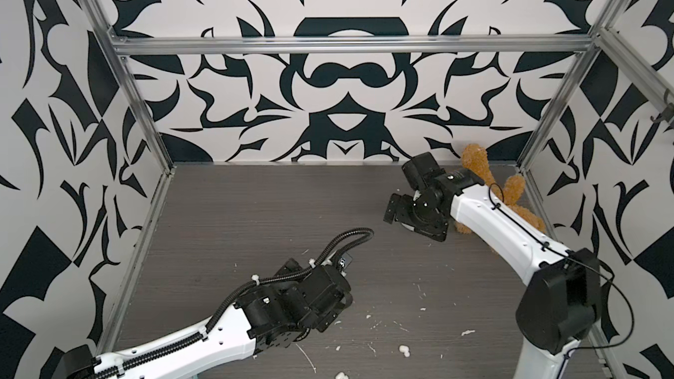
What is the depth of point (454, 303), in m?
0.933
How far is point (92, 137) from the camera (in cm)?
90.7
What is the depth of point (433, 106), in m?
1.135
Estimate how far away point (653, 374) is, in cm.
79.6
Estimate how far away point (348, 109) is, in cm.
113.3
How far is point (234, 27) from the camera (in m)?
0.937
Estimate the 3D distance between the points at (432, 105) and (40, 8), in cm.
95.8
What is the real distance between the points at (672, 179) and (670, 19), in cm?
32.0
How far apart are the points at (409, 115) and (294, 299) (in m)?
0.777
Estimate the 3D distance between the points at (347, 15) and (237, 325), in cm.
76.2
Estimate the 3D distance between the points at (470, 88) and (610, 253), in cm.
55.5
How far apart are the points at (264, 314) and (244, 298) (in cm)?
3.7
